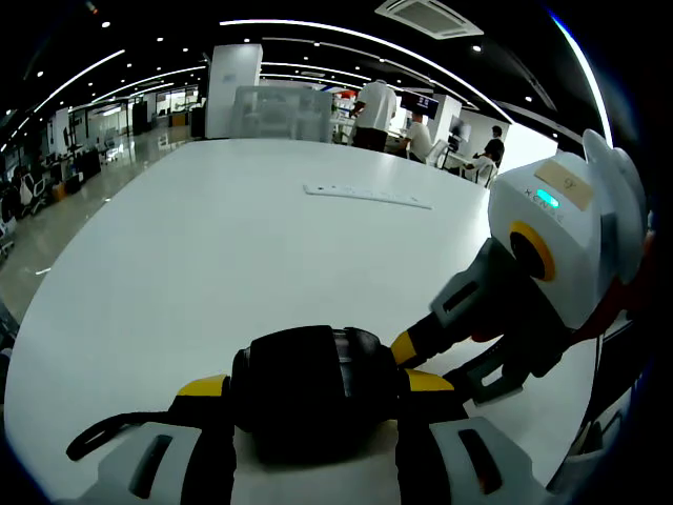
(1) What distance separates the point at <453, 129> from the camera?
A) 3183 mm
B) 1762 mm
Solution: A
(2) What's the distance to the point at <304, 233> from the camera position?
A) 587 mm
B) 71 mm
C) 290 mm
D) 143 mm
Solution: C
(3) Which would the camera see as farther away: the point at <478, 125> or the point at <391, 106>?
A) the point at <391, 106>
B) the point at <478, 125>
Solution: B
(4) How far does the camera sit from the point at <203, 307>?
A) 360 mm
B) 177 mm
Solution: B
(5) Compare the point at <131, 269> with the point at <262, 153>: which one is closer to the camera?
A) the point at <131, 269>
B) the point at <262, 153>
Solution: A
